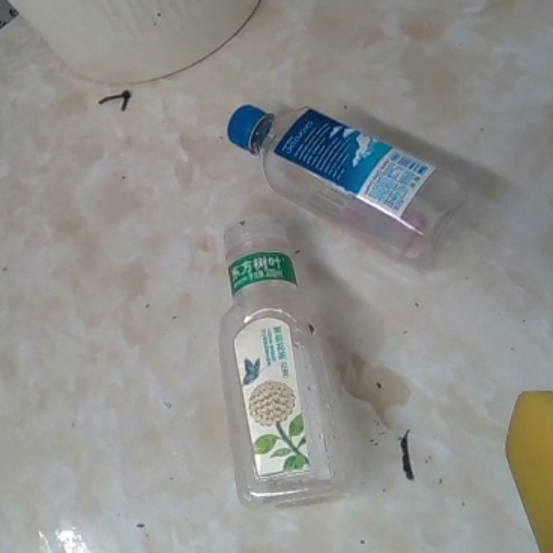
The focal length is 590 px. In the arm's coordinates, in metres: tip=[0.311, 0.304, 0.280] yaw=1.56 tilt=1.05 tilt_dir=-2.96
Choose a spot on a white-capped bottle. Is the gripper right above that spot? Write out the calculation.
White-capped bottle: pixel (278, 391)
Going straight down, the gripper lands at: (371, 524)
Error right in the image ≈ -0.033 m
Error up in the image ≈ 0.058 m
Image right, in the arm's axes = (cos(yaw), sin(yaw)) = (cos(1.56), sin(1.56)) = (0.011, 1.000)
Image up, in the arm's axes = (-sin(yaw), cos(yaw)) = (-1.000, 0.011)
Move = error right · image right + error up · image up = -0.033 · (0.011, 1.000) + 0.058 · (-1.000, 0.011) = (-0.058, -0.032) m
Target = tip + move = (0.311, 0.304) + (-0.058, -0.032) = (0.253, 0.272) m
Length of the move = √((-0.058)² + (-0.032)²) = 0.066 m
Lined up (within 0.02 m)? 0.066 ≥ 0.02, so no
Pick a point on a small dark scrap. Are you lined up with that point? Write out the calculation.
Small dark scrap: pixel (404, 447)
Going straight down, the gripper lands at: (371, 524)
Error right in the image ≈ 0.023 m
Error up in the image ≈ 0.037 m
Image right, in the arm's axes = (cos(yaw), sin(yaw)) = (cos(1.56), sin(1.56)) = (0.011, 1.000)
Image up, in the arm's axes = (-sin(yaw), cos(yaw)) = (-1.000, 0.011)
Move = error right · image right + error up · image up = 0.023 · (0.011, 1.000) + 0.037 · (-1.000, 0.011) = (-0.037, 0.023) m
Target = tip + move = (0.311, 0.304) + (-0.037, 0.023) = (0.274, 0.327) m
Length of the move = √((-0.037)² + 0.023²) = 0.044 m
Lined up (within 0.02 m)? 0.044 ≥ 0.02, so no
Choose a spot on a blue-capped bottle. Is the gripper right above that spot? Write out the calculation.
Blue-capped bottle: pixel (334, 169)
Going straight down, the gripper lands at: (371, 524)
Error right in the image ≈ 0.009 m (measured parallel to the ground, though from here the point appears left of the landing spot)
Error up in the image ≈ 0.185 m
Image right, in the arm's axes = (cos(yaw), sin(yaw)) = (cos(1.56), sin(1.56)) = (0.011, 1.000)
Image up, in the arm's axes = (-sin(yaw), cos(yaw)) = (-1.000, 0.011)
Move = error right · image right + error up · image up = 0.009 · (0.011, 1.000) + 0.185 · (-1.000, 0.011) = (-0.185, 0.011) m
Target = tip + move = (0.311, 0.304) + (-0.185, 0.011) = (0.126, 0.315) m
Length of the move = √((-0.185)² + 0.011²) = 0.185 m
Lined up (within 0.02 m)? 0.185 ≥ 0.02, so no
